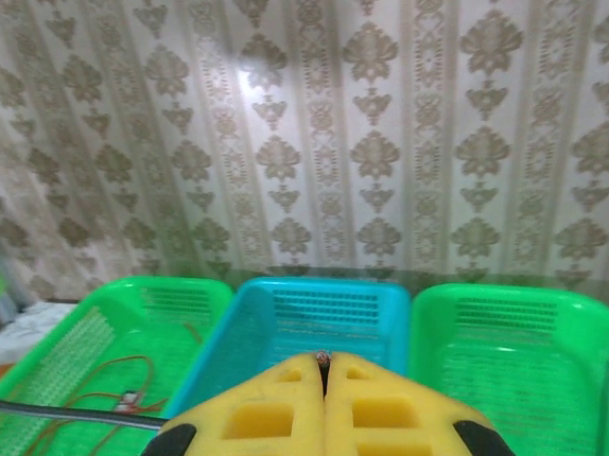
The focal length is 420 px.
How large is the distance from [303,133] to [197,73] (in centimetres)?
16.6

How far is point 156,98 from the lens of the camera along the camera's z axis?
0.601 metres

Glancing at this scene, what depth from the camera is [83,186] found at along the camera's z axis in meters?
0.719

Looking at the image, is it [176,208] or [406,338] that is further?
[176,208]

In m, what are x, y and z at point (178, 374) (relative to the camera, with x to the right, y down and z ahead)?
(-0.196, 0.229, 0.657)

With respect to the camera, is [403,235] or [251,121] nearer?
[251,121]

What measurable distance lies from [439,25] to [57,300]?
89.1 centimetres

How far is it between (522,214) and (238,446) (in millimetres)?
598

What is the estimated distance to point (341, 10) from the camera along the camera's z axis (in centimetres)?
48.5

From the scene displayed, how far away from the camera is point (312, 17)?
19.55 inches

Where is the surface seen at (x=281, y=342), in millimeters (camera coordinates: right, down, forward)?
(-37, 186, 683)

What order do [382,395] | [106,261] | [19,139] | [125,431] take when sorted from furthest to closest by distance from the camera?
1. [106,261]
2. [19,139]
3. [125,431]
4. [382,395]

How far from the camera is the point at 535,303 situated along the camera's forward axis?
1.891 feet

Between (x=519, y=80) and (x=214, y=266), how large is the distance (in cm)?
55.3

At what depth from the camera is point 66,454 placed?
0.565 m

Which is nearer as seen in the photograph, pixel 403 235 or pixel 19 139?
pixel 403 235

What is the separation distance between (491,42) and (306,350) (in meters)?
0.501

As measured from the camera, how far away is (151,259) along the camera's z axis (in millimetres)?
774

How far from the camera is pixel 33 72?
62.3 centimetres

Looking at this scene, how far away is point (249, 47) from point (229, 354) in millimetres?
419

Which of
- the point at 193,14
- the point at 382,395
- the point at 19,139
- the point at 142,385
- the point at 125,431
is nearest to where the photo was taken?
the point at 382,395

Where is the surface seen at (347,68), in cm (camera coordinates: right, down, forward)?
(5.5, -20.3, 51.9)

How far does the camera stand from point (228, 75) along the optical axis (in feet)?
1.835
